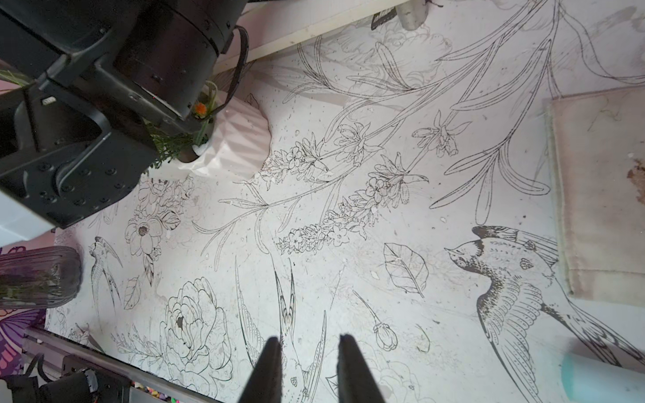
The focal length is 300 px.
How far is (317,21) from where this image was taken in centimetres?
25.3

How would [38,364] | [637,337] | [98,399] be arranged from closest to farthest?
[637,337] < [98,399] < [38,364]

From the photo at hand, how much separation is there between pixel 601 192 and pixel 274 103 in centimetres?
30.2

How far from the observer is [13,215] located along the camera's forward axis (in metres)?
0.17

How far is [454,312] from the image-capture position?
0.25 m

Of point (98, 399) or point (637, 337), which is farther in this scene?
point (98, 399)

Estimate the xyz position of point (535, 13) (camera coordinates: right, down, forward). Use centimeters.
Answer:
(16.6, -13.8, 23.5)

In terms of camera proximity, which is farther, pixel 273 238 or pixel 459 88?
pixel 273 238

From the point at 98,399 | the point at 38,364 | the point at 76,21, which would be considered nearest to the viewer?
the point at 76,21

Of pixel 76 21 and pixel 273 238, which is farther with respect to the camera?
pixel 273 238

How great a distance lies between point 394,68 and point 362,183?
107 mm

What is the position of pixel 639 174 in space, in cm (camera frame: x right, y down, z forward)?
(19.9, -1.7, 19.9)

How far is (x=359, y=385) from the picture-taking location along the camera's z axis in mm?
76

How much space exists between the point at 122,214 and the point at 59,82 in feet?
1.34

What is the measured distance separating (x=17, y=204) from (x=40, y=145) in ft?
0.13

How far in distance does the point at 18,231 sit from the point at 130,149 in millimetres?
87

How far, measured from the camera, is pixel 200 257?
394 millimetres

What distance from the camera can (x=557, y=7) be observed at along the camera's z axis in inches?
9.00

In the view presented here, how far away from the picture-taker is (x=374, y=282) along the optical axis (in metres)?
0.28

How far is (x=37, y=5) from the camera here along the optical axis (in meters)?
0.12

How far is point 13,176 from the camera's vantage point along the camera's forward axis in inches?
6.08

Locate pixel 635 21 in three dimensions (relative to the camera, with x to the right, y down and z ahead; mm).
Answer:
(212, -114, 208)

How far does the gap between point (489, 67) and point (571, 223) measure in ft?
0.41
